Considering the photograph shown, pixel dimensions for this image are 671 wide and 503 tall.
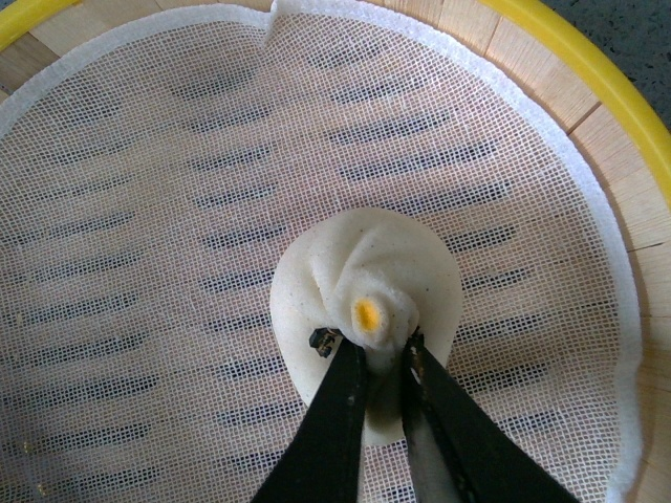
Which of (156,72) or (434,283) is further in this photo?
(156,72)

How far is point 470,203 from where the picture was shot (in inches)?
4.90

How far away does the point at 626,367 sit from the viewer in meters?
0.108

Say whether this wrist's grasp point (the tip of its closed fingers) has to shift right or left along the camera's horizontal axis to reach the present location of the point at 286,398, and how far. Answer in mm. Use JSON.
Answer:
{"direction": "left", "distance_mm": 23}

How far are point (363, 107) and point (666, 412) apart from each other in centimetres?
11.4

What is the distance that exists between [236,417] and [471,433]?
76mm

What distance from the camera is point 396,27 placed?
12.2cm

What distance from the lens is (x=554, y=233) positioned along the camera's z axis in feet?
0.388

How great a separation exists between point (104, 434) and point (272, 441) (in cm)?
5.0

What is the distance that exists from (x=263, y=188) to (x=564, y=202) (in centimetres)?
8.7

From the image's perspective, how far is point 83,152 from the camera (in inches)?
5.28

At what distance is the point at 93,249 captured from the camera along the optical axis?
0.131 metres

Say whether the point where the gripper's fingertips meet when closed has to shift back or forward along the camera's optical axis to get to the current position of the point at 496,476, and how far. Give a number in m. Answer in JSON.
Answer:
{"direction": "back", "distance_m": 0.043}

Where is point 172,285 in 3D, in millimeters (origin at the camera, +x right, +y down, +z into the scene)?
(-49, 8, 127)

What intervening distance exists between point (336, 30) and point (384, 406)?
109 mm

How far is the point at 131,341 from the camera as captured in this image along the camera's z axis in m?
0.126

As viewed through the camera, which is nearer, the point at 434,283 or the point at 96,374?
the point at 434,283

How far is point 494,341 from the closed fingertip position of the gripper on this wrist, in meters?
0.040

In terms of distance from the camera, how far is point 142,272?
12.9 centimetres

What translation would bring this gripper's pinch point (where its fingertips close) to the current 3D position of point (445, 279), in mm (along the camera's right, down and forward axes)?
(18, -16, 1)

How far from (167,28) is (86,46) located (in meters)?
0.024

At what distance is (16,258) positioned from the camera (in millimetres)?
133

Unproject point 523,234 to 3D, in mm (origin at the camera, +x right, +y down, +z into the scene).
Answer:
(55, -7, 121)

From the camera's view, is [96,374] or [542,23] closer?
[542,23]

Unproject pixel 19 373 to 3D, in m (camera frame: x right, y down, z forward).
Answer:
(-0.097, 0.036, 0.127)
